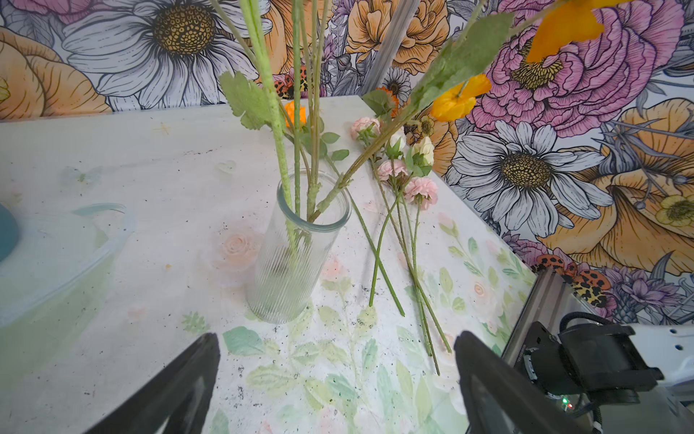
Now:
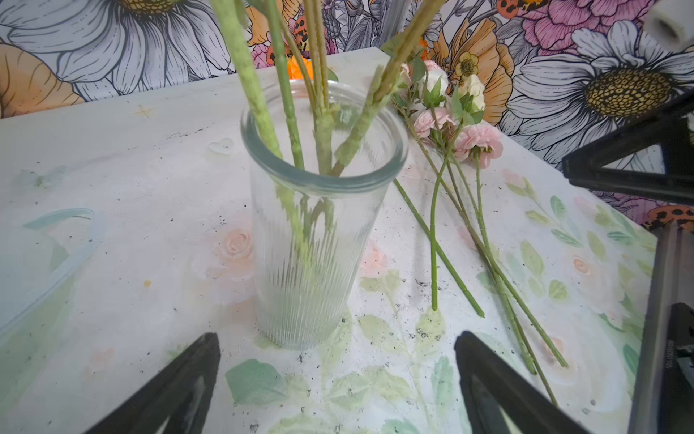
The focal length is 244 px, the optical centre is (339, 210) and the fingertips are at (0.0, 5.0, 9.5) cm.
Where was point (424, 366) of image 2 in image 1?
[359, 343]
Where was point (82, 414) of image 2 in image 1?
[123, 349]
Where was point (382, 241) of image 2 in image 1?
[342, 256]
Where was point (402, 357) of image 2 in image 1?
[344, 336]
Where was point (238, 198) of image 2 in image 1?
[237, 210]
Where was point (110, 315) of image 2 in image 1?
[141, 286]
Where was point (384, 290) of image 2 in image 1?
[338, 290]
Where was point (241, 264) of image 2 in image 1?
[238, 260]
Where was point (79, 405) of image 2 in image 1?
[121, 343]
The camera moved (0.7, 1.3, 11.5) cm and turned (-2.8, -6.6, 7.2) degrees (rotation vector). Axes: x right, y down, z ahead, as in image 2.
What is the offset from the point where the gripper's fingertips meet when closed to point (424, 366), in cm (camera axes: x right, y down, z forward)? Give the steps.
Same point in image 1: (359, 343)
Lens distortion: small
With the camera's turn undone = (359, 343) rotated by (2.8, 6.6, -7.2) degrees = (403, 325)
Shift in y = 325 - 366 = -41 px
Pixels from centre = 325 - 210 = 115 px
Depth = (focal length * move down - pixels from centre * move ahead) / shift = (244 * 1.3 - 115 * 11.5) / (-41) = (317.2 - 1322.5) / (-41) = -1005.3 / (-41) = 24.5 cm
Right of the camera: about 8.6 cm
Down from the camera: about 14.7 cm
Offset = (right, down, depth) - fingertips = (8.6, 14.7, 24.5) - (0.0, 5.0, 9.5) = (8.6, 9.7, 15.0) cm
Between the fingers? no
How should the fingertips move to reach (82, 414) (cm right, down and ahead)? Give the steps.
Same point in image 1: (123, 349)
Lens distortion: small
With the camera's turn undone = (123, 349) rotated by (2.8, 6.6, -7.2) degrees = (189, 344)
Shift in x = 189 - 82 = 107 px
Pixels from centre = 189 - 339 = -150 px
Depth = (focal length * move right - pixels from centre * move ahead) / shift = (244 * 0.7 - (-150) * 11.5) / 107 = (170.8 - (-1725)) / 107 = 1895.8 / 107 = 17.7 cm
Right of the camera: about -18.7 cm
Down from the camera: about 13.9 cm
Offset = (right, down, depth) - fingertips = (-18.7, 13.9, 17.7) - (0.0, 5.0, 9.5) = (-18.7, 8.9, 8.2) cm
Between the fingers? no
